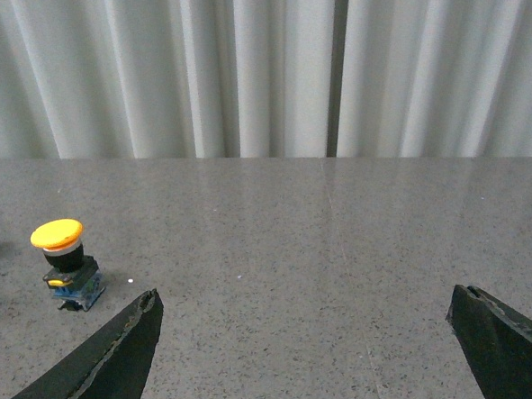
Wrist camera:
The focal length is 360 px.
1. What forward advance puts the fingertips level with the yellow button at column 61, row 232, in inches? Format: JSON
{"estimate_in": 6.8}
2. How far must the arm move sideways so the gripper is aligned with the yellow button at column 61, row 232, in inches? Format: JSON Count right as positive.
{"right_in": -7.0}
